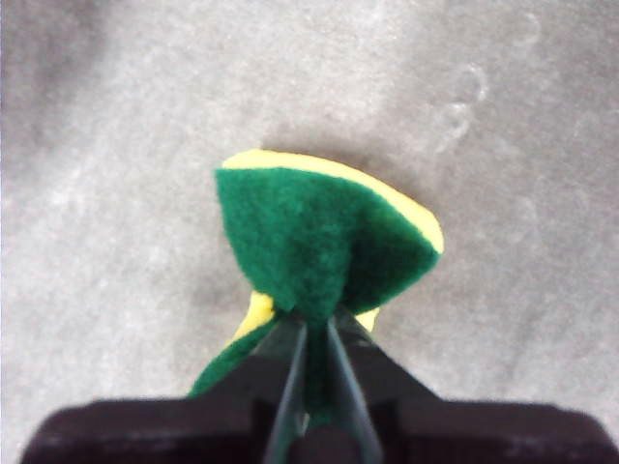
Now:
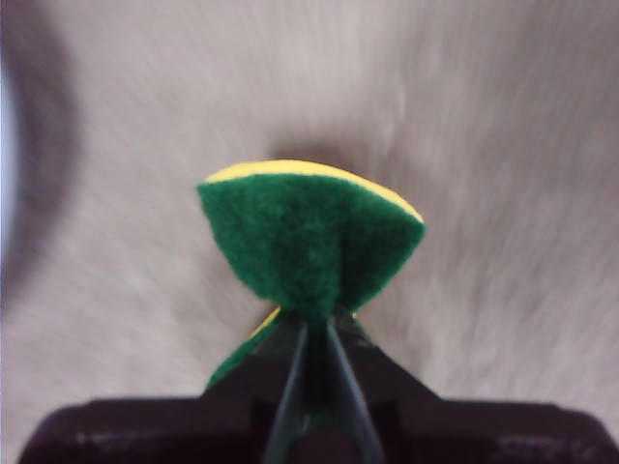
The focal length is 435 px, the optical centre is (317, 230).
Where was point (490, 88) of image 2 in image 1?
[585, 97]
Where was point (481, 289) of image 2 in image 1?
[533, 321]
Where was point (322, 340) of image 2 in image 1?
on the gripper
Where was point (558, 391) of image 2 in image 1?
hidden
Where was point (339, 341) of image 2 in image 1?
on the gripper
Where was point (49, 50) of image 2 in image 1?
out of view
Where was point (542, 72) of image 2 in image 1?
out of view
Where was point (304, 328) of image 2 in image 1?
on the gripper
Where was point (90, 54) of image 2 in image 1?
out of view
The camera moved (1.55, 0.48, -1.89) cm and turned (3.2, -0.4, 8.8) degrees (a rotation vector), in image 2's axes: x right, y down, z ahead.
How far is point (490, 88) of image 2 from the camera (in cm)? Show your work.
In image 1: (585, 97)
Lens distortion: small
With the camera's turn undone = (585, 97) rotated by (-3.2, 0.4, -8.8) degrees = (563, 84)
Disparity in x = 563 - 490 = 73 px
Pixels from centre = 563 - 317 = 246 px
Depth = (focal length * move right - pixels from centre * move ahead) / disparity = (435 * 1.55 - 246 * (-1.89)) / 73 = (674.25 - (-464.94)) / 73 = 1139.19 / 73 = 15.6 cm
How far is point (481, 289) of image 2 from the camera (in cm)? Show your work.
In image 1: (533, 321)
Lens distortion: small
With the camera's turn undone = (533, 321) rotated by (-3.2, 0.4, -8.8) degrees = (553, 312)
Disparity in x = 553 - 481 = 72 px
Pixels from centre = 553 - 317 = 236 px
Depth = (focal length * move right - pixels from centre * move ahead) / disparity = (435 * 1.55 - 236 * (-1.89)) / 72 = (674.25 - (-446.04)) / 72 = 1120.29 / 72 = 15.6 cm
